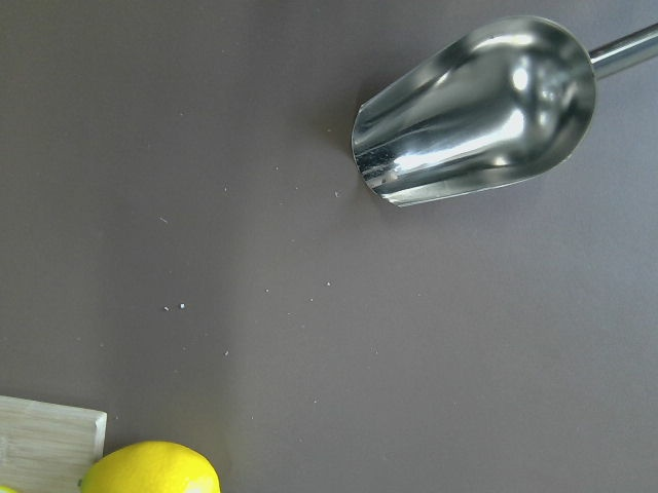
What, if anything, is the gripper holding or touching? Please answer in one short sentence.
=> No gripper is clearly visible, and nothing appears to be held.
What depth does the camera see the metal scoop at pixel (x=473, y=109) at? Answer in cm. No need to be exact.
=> roughly 30 cm
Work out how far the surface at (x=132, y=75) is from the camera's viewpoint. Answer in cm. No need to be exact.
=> roughly 31 cm
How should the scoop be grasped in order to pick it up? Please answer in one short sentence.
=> It should be grasped by its handle, which extends towards the right edge of the image.
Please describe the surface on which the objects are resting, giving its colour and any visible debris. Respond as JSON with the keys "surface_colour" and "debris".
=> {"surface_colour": "dark grey", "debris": "small, scattered pale specks"}
